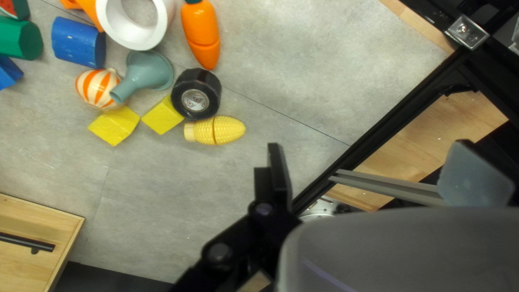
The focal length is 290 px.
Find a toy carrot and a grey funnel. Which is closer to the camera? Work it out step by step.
Toy carrot: at (201, 32), depth: about 27.9 cm
Grey funnel: at (146, 72), depth: about 32.1 cm
Comparison: 27.9 < 32.1
Closer: toy carrot
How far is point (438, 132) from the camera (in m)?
0.39
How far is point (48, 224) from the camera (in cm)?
52.9
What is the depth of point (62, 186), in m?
0.50
